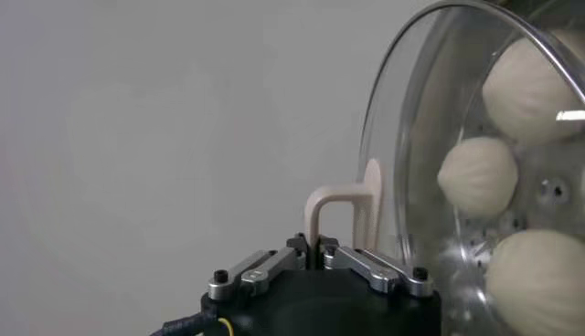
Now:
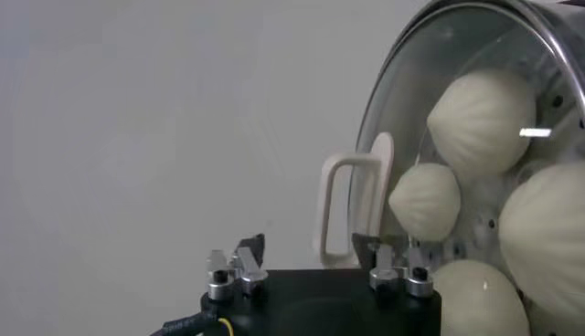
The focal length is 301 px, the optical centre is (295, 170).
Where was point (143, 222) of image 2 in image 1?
[184, 221]
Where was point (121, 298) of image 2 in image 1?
[166, 296]
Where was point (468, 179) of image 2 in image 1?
[520, 151]
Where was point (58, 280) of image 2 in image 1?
[108, 281]
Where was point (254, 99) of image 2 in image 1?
[284, 93]
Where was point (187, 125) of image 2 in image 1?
[221, 124]
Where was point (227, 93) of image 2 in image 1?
[257, 89]
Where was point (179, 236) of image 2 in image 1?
[219, 233]
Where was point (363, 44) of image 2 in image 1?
[390, 29]
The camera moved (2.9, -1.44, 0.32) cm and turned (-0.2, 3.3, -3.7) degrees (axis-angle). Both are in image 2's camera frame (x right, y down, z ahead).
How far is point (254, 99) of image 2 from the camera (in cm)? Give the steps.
In image 1: (284, 93)
Lens distortion: small
Without the rotation = (284, 93) rotated by (0.2, -3.3, 3.7) degrees = (272, 91)
Disparity in x = 272 - 254 = 18 px
Pixels from centre = 272 - 295 = -23 px
Depth = (focal length * move right - pixels from centre * move ahead) / disparity = (301 * 2.9 - (-23) * 0.32) / 18 = (872.9 - (-7.36)) / 18 = 880.26 / 18 = 48.9 cm
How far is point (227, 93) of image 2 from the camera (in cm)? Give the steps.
In image 1: (257, 89)
Lens distortion: small
Without the rotation = (257, 89) rotated by (0.2, -3.3, 3.7) degrees = (245, 84)
Disparity in x = 245 - 227 = 18 px
Pixels from centre = 245 - 295 = -50 px
Depth = (focal length * move right - pixels from centre * move ahead) / disparity = (301 * 2.9 - (-50) * 0.32) / 18 = (872.9 - (-16)) / 18 = 888.9 / 18 = 49.4 cm
